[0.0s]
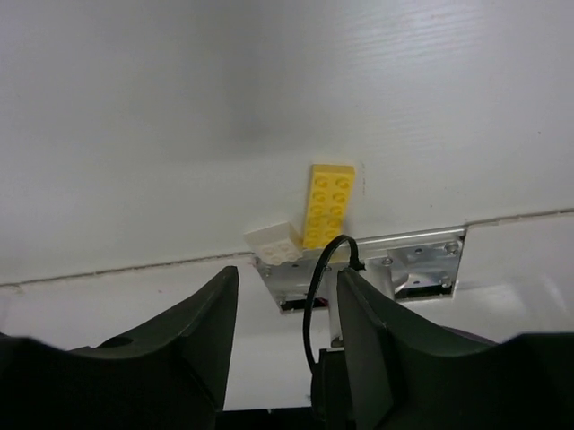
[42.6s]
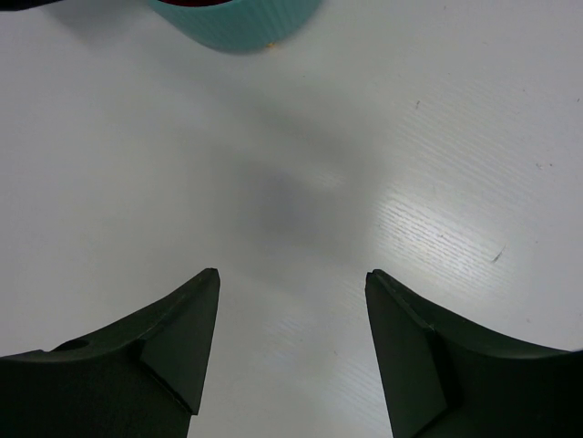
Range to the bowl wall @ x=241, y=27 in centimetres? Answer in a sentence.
The bowl wall @ x=241, y=27 has a depth from the camera of 22.1 cm.
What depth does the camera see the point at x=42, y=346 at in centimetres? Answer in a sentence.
As far as I can tell, the point at x=42, y=346 is 34.5 cm from the camera.
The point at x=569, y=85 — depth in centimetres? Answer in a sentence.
The estimated depth of the point at x=569, y=85 from the camera is 25.6 cm.
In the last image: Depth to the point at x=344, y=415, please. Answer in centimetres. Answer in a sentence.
Seen from the camera, the point at x=344, y=415 lies at a depth of 31.1 cm.
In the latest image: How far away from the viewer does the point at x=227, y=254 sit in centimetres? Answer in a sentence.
The z-distance from the camera to the point at x=227, y=254 is 30.6 cm.
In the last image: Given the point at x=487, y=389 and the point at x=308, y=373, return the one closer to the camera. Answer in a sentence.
Between the point at x=487, y=389 and the point at x=308, y=373, the one closer to the camera is the point at x=487, y=389.
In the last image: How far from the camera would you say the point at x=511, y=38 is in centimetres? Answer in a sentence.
The z-distance from the camera to the point at x=511, y=38 is 25.7 cm.
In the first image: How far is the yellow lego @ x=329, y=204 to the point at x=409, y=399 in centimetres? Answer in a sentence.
The distance of the yellow lego @ x=329, y=204 from the point at x=409, y=399 is about 22.9 cm.
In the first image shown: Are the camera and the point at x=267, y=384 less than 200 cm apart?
Yes
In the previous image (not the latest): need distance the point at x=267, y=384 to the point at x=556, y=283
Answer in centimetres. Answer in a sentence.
The straight-line distance between the point at x=267, y=384 and the point at x=556, y=283 is 51.6 cm.
